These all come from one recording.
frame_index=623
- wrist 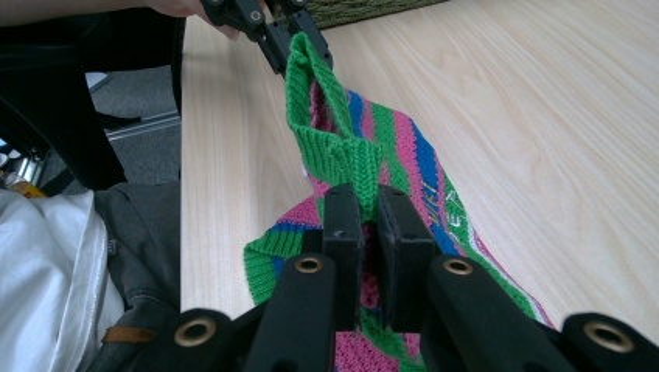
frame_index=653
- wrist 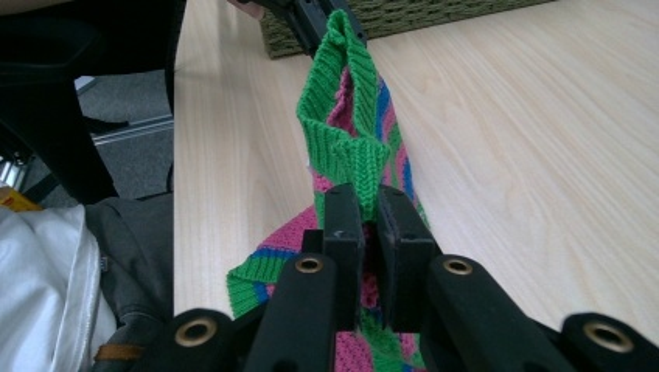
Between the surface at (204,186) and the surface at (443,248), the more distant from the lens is the surface at (204,186).
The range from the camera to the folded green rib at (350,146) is 120 mm.
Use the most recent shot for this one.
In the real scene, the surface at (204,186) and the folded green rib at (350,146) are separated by 190 mm, point to point.
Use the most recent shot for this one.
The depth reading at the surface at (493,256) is 220 mm.
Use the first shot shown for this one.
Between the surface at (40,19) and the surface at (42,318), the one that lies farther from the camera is the surface at (40,19).
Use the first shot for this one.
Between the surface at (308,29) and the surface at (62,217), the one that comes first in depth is the surface at (308,29).
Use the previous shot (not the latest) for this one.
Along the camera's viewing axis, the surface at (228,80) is 328 mm out.
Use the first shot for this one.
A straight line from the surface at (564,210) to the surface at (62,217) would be 426 mm long.
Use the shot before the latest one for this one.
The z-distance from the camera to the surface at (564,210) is 209 mm.
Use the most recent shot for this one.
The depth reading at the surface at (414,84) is 329 mm.
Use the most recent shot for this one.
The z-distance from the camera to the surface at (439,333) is 66 mm.
